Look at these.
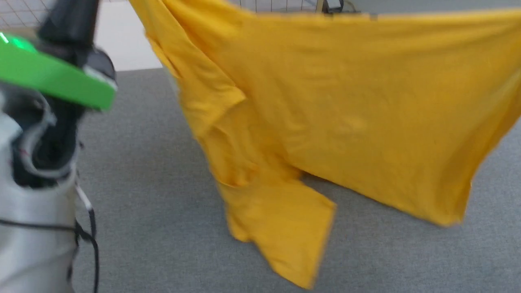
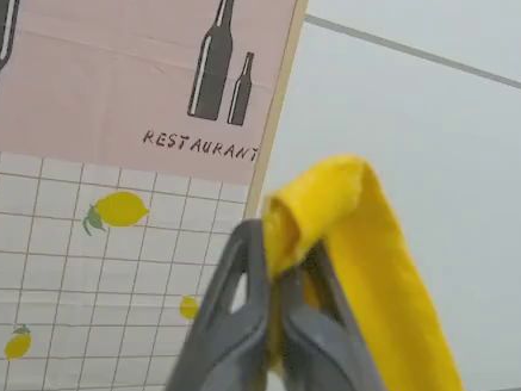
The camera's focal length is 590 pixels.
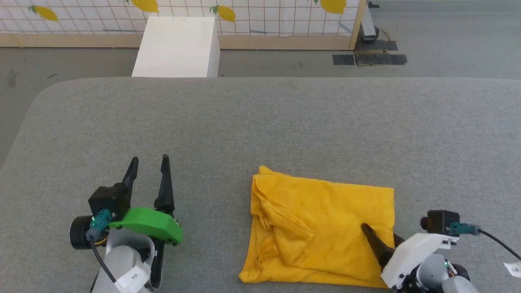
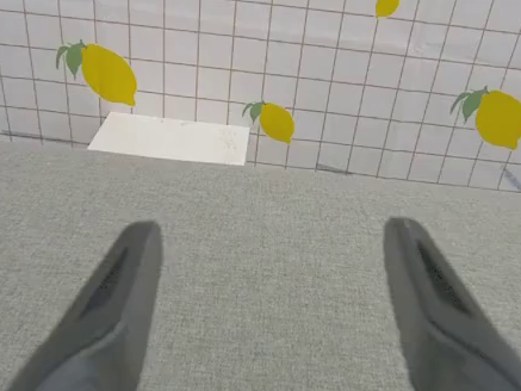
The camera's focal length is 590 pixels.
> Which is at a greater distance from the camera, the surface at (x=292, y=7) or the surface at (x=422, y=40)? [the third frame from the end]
The surface at (x=422, y=40).
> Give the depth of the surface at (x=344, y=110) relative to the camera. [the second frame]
111.5 centimeters.
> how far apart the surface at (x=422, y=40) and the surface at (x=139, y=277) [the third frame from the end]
72.1 centimeters.
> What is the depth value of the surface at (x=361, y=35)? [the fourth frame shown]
82.6 centimeters.
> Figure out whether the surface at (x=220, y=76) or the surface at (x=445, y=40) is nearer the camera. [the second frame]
The surface at (x=220, y=76).
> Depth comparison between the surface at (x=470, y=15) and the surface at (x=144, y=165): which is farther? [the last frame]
The surface at (x=470, y=15).
